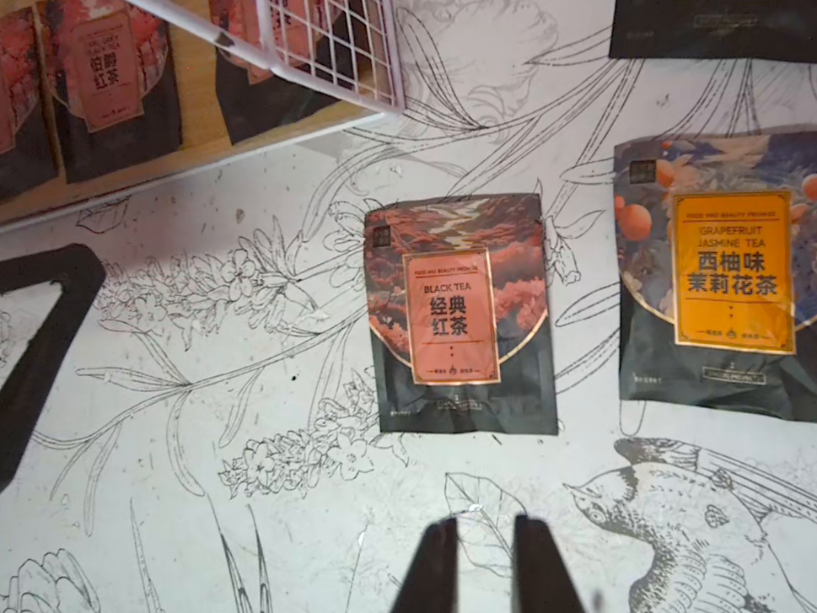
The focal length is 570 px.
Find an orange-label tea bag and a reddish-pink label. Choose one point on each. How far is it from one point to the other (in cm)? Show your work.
Orange-label tea bag: pixel (729, 230), depth ≈ 19.4 cm
Reddish-pink label: pixel (448, 279), depth ≈ 23.2 cm
Offset in the image plane ≈ 10.0 cm
Depth offset = 23.2 - 19.4 = 3.8 cm
Total distance = √(offset in the image plane² + depth offset²) = √(10.0² + 3.8²) = 10.7 cm
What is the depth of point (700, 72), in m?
0.203
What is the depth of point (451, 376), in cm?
23.3
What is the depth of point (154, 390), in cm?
29.3
